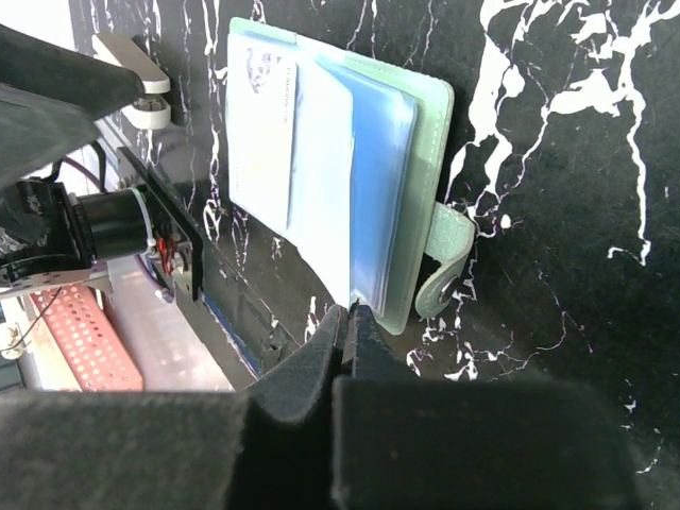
<question>So how far away from us is pixel (636, 411) in this picture? Give it in inches. Return JSON.</question>
<answer>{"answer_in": 5.0}</answer>
<question>Less than 3.1 inches between the lens and pixel (358, 180)? Return JSON.</question>
<answer>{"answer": false}</answer>
<question>Need depth of pixel (568, 487) from the camera. Give it in inches. Return JSON.</question>
<answer>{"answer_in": 1.1}</answer>
<question>depth from camera for pixel (556, 420)
Give it in inches. Return JSON.</question>
<answer>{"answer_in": 1.2}</answer>
<question>Guess how far pixel (125, 322) is from the lens. Give it in inches. Return JSON.</question>
<answer>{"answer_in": 28.9}</answer>
<question>Could you figure out which of pixel (33, 143) and pixel (617, 117) is farther away? Return JSON.</question>
<answer>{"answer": "pixel (33, 143)"}</answer>
